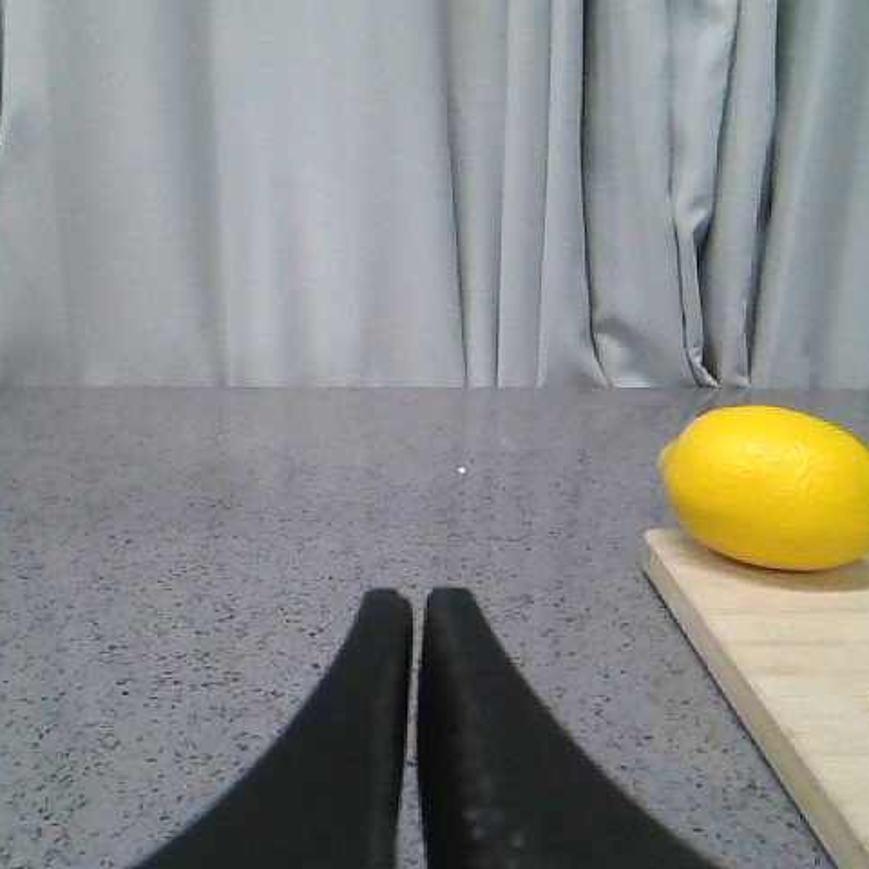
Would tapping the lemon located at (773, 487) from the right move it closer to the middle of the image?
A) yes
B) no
A
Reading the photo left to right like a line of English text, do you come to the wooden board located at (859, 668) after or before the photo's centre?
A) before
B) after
B
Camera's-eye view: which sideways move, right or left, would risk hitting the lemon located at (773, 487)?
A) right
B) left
A
